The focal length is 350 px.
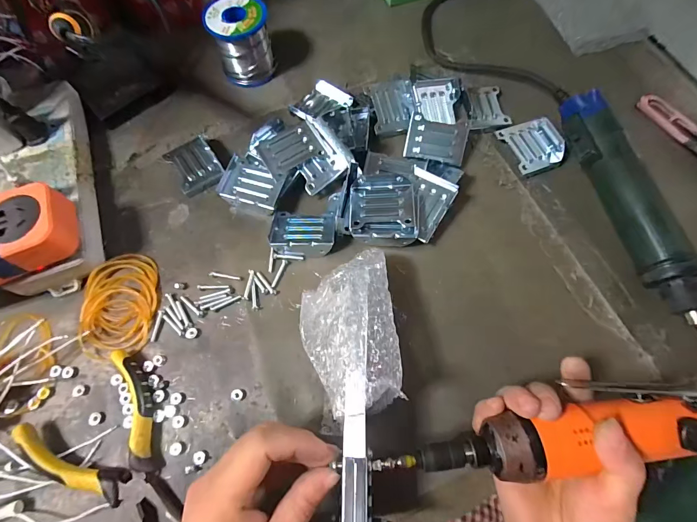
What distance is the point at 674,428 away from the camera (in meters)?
0.208

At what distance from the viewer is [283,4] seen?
0.450 metres

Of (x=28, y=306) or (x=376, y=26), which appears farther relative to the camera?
(x=376, y=26)

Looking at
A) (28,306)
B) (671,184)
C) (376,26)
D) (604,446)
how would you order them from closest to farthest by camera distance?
(604,446), (28,306), (671,184), (376,26)

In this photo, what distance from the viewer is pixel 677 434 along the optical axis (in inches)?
8.15

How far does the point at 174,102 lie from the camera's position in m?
0.389

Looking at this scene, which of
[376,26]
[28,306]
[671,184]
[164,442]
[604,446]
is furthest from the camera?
[376,26]

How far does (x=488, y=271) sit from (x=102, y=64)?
0.473 metres

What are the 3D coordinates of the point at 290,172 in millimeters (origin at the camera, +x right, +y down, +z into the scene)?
(-56, -85, 336)

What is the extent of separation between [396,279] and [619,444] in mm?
181

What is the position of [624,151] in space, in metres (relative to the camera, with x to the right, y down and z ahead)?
(0.256, -0.102, 0.324)

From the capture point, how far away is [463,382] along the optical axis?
0.280 metres

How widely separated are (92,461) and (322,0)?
0.553 meters

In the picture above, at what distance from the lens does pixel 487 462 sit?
0.210 metres

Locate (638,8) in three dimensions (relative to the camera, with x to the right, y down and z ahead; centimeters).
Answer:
(34.8, -30.2, 41.9)

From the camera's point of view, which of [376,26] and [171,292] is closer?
[171,292]

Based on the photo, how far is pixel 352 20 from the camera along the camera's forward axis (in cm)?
44.2

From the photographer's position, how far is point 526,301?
0.309 metres

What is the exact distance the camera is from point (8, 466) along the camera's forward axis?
0.256 m

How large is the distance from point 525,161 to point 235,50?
33.2cm

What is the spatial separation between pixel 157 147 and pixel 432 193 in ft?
0.958

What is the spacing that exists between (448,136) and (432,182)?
60 millimetres

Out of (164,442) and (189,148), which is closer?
(164,442)
